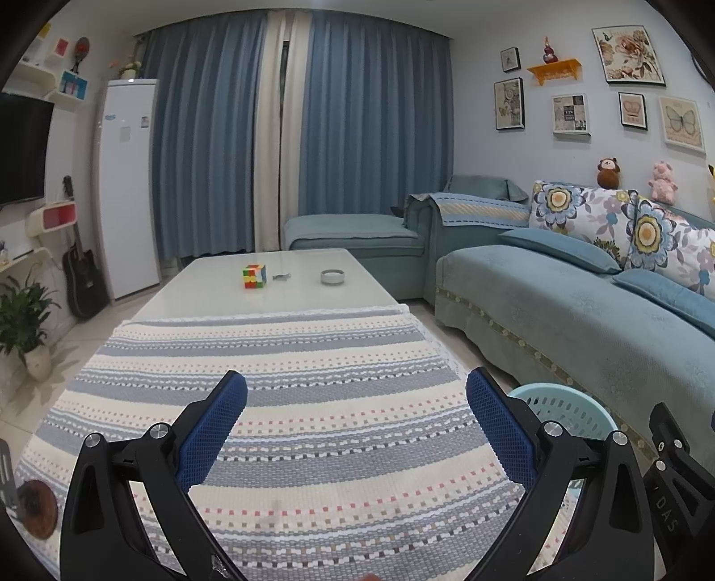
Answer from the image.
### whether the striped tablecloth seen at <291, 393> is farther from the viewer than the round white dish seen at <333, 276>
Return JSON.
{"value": false}

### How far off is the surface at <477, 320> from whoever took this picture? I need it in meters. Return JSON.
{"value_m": 1.072}

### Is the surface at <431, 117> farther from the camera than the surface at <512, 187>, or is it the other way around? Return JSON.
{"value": "surface at <431, 117>"}

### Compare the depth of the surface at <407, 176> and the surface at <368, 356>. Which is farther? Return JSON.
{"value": "surface at <407, 176>"}

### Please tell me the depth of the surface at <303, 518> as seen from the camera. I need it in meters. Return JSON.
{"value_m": 0.183}

